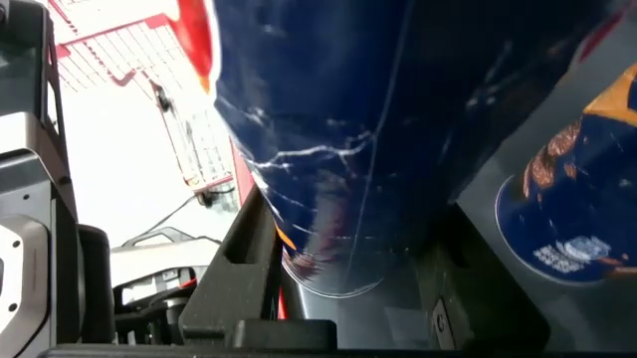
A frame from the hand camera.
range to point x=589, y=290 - 0.163 metres.
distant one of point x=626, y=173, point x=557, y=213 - Point x=557, y=213.
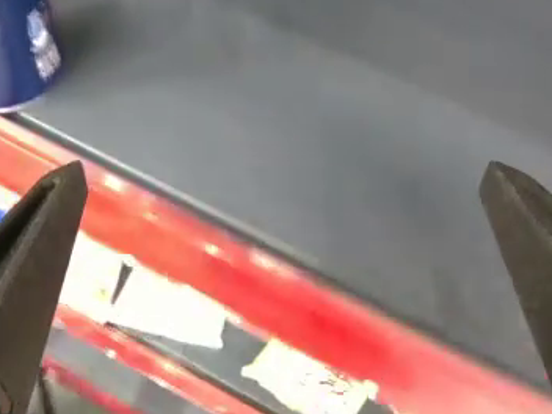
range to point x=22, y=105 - 0.261 metres.
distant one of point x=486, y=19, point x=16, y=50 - Point x=486, y=19.
